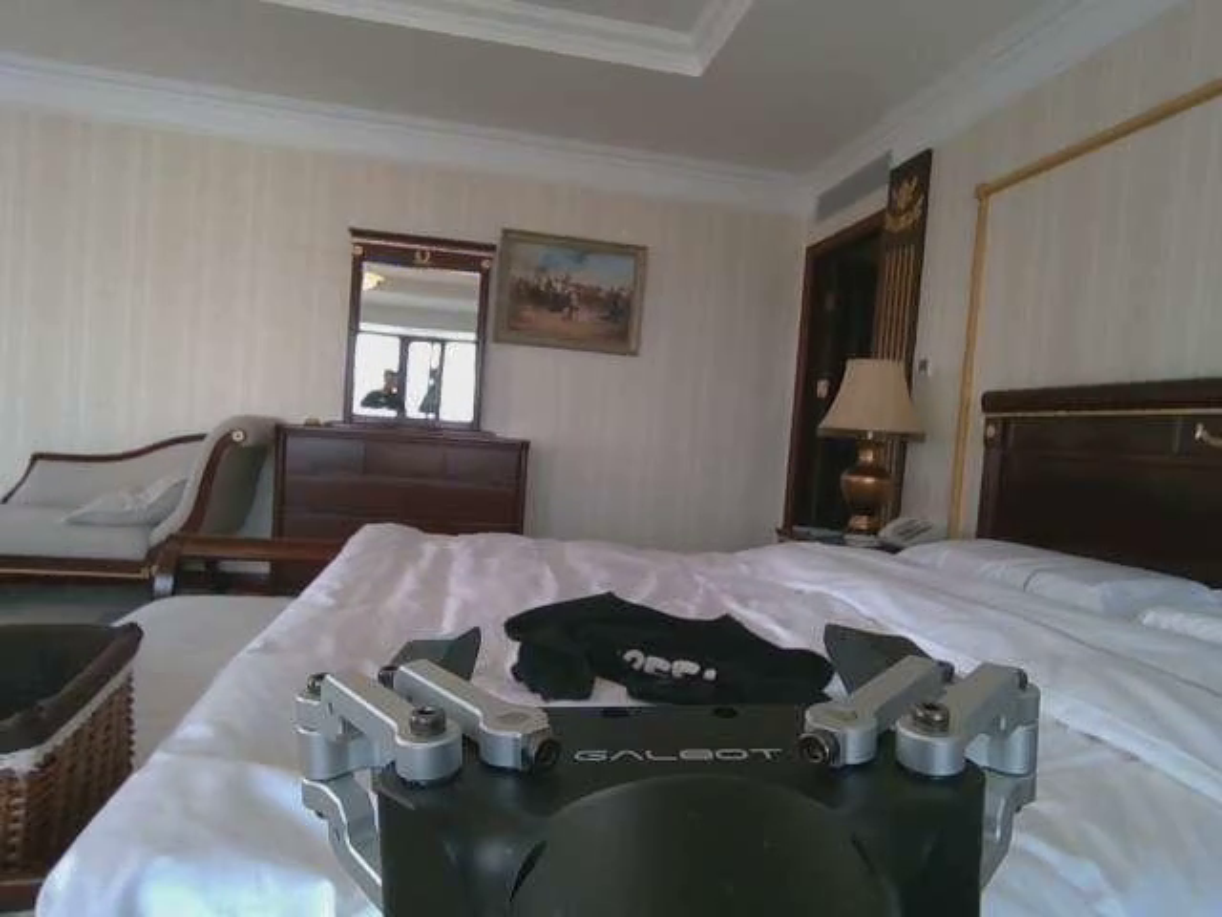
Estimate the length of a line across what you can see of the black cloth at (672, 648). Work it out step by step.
Actual size: about 38.7 cm
Endpoints: (519, 643), (815, 654)
Apparent size = sqrt((815 - 519)^2 + (654 - 643)^2) = 296 px
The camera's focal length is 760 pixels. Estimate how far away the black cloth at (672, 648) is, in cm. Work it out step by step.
Depth = focal length * actual size / apparent size = 760 * 38.7 / 296 = 99.4 cm
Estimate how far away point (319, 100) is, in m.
3.591
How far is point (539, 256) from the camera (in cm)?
395.9
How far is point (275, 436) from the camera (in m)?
3.326
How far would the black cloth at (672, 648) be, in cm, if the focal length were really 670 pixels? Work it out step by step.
Depth = focal length * actual size / apparent size = 670 * 38.7 / 296 = 87.6 cm
